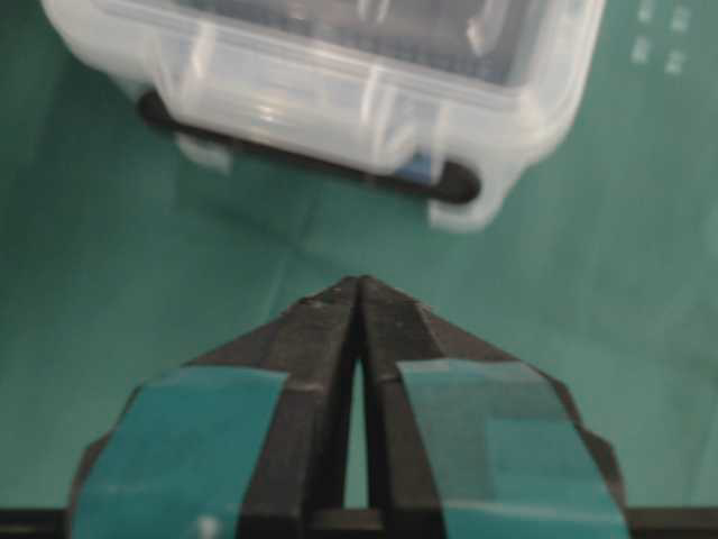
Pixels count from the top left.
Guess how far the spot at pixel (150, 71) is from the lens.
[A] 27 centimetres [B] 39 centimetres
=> A
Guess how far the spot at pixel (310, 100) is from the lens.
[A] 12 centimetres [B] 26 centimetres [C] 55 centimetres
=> B
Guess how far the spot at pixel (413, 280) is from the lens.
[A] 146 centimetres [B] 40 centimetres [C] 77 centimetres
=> B
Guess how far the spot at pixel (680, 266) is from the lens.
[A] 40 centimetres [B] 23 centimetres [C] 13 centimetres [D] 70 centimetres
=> A
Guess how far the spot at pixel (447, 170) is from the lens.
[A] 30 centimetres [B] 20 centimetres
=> A
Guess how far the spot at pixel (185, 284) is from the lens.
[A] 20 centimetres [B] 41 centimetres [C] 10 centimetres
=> B
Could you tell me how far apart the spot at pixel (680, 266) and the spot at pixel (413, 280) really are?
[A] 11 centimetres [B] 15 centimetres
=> B
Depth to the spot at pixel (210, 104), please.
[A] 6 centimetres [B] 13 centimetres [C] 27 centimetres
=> C
